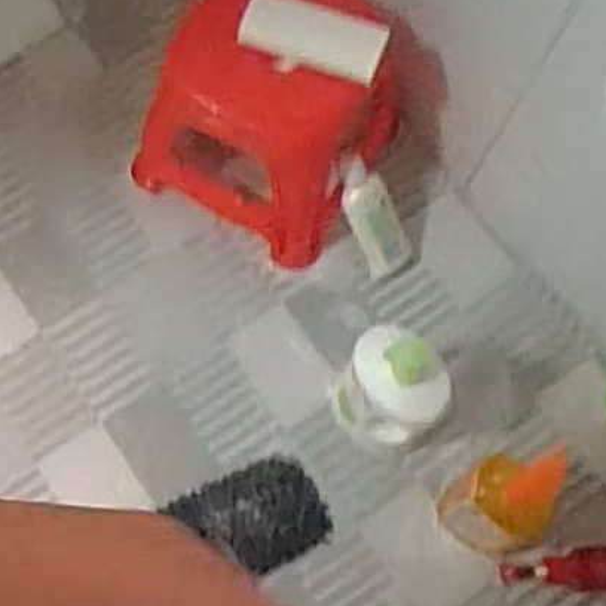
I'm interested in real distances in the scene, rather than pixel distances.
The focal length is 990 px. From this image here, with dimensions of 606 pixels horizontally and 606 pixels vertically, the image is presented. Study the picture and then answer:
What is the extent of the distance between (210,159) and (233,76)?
0.139 meters

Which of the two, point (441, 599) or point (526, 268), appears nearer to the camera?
point (441, 599)

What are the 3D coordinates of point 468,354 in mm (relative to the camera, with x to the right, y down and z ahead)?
(221, 69, 1387)

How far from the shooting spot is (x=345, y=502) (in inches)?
51.00

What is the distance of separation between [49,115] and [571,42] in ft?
2.415

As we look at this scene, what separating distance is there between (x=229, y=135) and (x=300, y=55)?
16.7 centimetres

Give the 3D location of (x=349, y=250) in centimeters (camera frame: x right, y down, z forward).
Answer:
(6.2, -7.4, 139.8)

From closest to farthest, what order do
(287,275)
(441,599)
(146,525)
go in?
1. (146,525)
2. (441,599)
3. (287,275)

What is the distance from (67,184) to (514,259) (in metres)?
0.642

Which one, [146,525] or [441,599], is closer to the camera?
[146,525]

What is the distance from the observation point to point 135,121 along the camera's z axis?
4.806 ft

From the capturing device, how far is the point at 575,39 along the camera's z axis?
1.236m

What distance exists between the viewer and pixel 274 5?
1.214 metres

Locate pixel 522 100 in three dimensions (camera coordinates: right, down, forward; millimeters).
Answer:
(275, -259, 1308)

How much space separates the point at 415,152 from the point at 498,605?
1.997 feet

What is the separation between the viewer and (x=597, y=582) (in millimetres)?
1272

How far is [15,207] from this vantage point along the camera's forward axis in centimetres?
140.3

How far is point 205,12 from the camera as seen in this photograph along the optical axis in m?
1.246

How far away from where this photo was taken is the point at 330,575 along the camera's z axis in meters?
1.260

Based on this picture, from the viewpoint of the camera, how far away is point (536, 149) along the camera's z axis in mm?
1342

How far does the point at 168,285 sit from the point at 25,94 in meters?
0.383

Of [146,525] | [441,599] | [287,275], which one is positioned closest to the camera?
[146,525]

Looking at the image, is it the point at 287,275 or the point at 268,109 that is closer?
the point at 268,109
